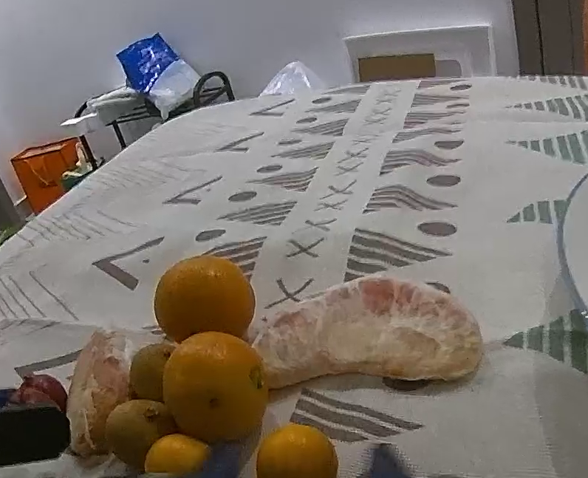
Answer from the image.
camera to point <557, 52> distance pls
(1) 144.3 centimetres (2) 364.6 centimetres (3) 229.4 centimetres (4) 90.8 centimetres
1
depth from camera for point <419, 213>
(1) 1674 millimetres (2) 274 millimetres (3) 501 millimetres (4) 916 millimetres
2
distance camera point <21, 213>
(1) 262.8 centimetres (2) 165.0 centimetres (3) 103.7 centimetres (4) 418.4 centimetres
1
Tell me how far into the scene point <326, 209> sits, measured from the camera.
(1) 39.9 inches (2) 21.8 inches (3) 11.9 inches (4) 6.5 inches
3
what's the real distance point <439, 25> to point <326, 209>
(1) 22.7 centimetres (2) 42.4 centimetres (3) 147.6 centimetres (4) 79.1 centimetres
3
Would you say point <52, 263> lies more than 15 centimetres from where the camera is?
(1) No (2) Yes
2
